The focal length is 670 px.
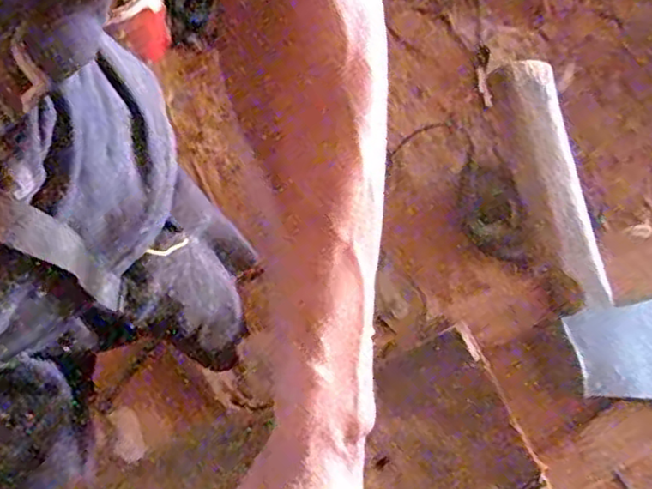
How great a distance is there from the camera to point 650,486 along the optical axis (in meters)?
1.193

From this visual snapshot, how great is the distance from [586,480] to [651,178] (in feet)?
2.249

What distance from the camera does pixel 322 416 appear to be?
33.6 cm

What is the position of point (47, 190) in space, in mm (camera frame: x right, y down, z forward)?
(-154, -30, 371)

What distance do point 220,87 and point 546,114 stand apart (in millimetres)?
278

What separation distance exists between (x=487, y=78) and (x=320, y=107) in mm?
238

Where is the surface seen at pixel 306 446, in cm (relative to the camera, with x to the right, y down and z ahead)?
(-1.0, 10.1, 33.6)

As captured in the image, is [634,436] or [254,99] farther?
[634,436]

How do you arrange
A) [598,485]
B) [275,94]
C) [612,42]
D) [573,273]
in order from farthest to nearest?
1. [612,42]
2. [598,485]
3. [573,273]
4. [275,94]

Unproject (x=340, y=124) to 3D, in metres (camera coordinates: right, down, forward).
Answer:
(0.006, -0.054, 0.305)

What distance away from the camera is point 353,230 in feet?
1.062

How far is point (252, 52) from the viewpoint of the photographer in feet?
0.976

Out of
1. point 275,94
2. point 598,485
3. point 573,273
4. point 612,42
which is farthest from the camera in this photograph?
point 612,42

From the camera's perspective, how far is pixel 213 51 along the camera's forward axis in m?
0.302

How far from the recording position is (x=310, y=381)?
33.1cm

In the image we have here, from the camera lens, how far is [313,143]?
0.309m

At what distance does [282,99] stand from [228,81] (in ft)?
0.087

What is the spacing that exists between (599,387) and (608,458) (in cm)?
86.8

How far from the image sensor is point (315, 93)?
30.1 centimetres

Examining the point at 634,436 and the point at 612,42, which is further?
the point at 612,42

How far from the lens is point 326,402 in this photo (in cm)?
33.6

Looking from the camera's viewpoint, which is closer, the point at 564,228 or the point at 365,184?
the point at 365,184
